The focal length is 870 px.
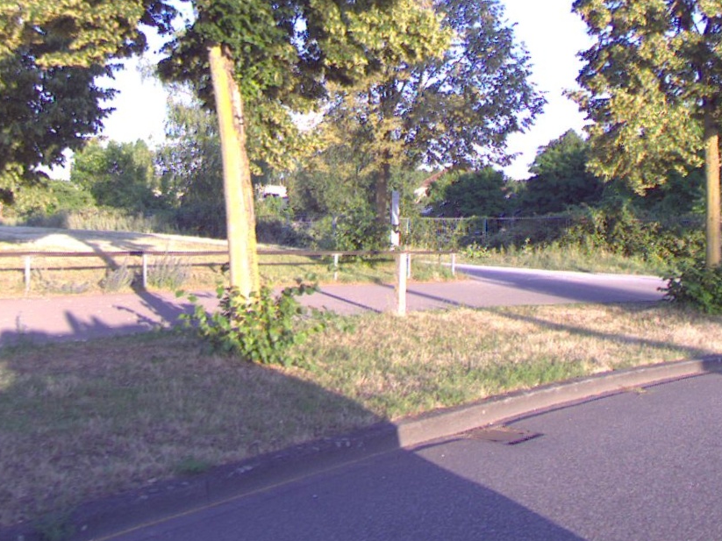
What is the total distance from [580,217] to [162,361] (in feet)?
91.5

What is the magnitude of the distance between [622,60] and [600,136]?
1.49 metres

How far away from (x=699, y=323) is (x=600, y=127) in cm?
310

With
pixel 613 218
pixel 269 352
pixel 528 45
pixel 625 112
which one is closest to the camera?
pixel 269 352

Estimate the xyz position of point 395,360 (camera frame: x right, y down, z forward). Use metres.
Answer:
(0.31, 0.86, 8.85)

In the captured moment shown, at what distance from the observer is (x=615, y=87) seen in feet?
42.7

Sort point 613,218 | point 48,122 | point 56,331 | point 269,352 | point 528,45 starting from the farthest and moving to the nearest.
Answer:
point 613,218 → point 528,45 → point 48,122 → point 56,331 → point 269,352

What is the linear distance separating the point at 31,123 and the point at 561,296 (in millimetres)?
10243

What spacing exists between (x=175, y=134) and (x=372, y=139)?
13.0m

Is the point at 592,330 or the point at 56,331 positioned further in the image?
the point at 592,330

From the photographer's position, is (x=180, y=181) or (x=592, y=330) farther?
(x=180, y=181)

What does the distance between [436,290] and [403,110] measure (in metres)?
6.20

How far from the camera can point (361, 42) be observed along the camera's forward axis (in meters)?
10.1

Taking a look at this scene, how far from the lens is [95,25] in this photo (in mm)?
8075

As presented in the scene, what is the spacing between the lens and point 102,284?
14.7m

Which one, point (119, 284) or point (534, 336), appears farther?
point (119, 284)

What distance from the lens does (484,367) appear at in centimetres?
858

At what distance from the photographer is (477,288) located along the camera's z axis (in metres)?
18.0

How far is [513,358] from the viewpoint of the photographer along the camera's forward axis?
9.49m

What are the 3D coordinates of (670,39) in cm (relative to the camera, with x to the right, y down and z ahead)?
(494, -360, 1456)

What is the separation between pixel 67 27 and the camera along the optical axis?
8.43 meters

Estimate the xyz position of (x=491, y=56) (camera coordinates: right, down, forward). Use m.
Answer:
(2.95, -4.75, 20.27)

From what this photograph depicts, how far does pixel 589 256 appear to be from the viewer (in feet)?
94.1
